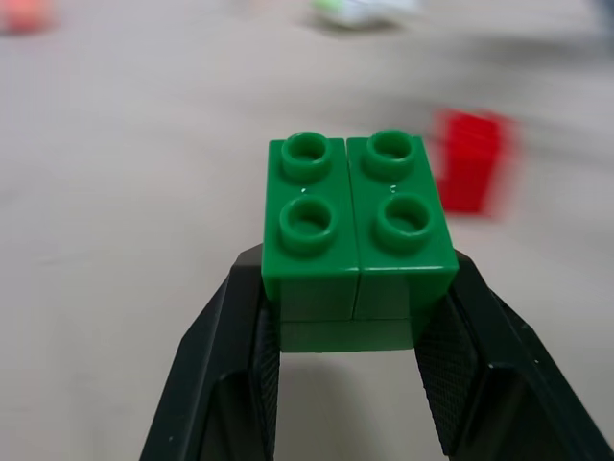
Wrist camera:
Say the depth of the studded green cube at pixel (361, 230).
The distance between the lens and the studded green cube at pixel (361, 230) is 7.0 centimetres.
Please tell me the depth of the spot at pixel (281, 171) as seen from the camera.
The distance from the camera to the spot at pixel (281, 171) is 8.0 centimetres.
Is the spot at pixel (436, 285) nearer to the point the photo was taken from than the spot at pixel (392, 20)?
Yes.
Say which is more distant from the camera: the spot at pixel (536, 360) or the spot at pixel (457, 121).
Of the two, the spot at pixel (536, 360) and the spot at pixel (457, 121), the farther is the spot at pixel (457, 121).
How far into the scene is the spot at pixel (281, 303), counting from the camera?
Seen from the camera, the spot at pixel (281, 303) lies at a depth of 7.3 centimetres.
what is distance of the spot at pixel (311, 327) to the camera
The spot at pixel (311, 327) lies at roughly 8.1 centimetres from the camera.
